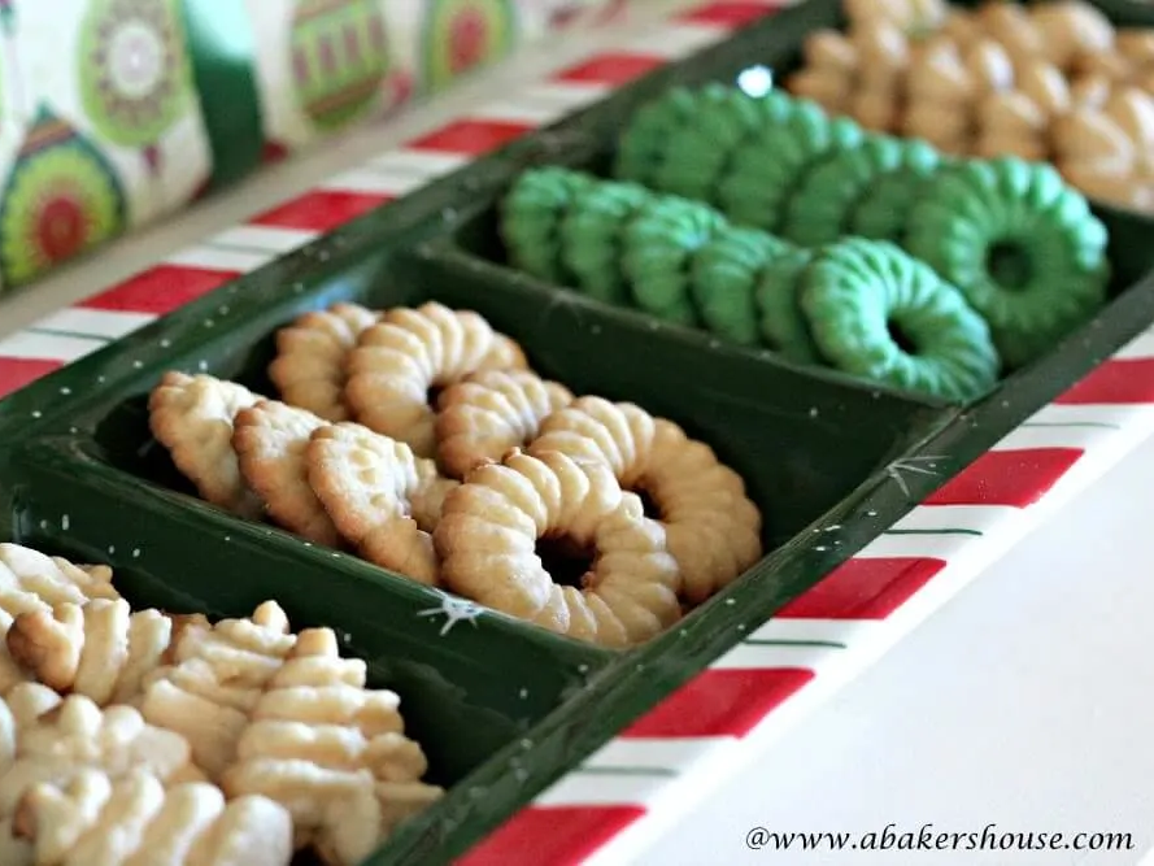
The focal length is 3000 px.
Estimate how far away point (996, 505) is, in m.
0.525
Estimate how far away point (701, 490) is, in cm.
56.0
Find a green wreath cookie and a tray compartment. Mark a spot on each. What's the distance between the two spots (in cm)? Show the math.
Green wreath cookie: pixel (1013, 251), depth ≈ 63.3 cm
Tray compartment: pixel (588, 361), depth ≈ 59.8 cm
Gap across the image ≈ 9.4 cm
Depth gap = 63.3 − 59.8 = 3.5 cm
Straight-line distance = √(gap across the image² + depth gap²) = √(9.4² + 3.5²) = 10.0 cm
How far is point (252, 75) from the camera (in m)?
0.678
